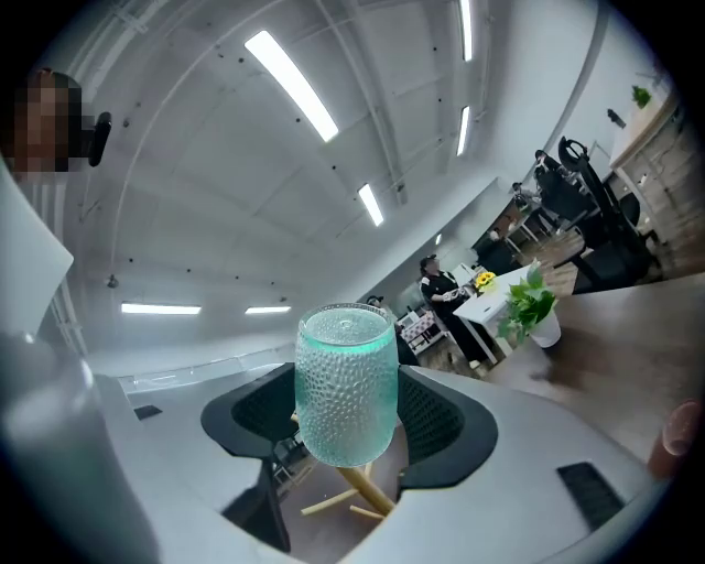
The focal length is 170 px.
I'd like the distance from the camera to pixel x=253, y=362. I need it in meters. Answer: It's 3.390 meters away.
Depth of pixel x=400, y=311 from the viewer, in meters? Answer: The camera is 5.263 meters from pixel x=400, y=311.
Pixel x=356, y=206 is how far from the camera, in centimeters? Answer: Depth: 373.9 centimeters.
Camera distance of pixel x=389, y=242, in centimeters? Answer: About 441.5 centimeters from the camera.
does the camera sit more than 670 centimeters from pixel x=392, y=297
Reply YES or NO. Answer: NO
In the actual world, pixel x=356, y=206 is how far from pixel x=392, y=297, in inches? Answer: About 121.2 inches.
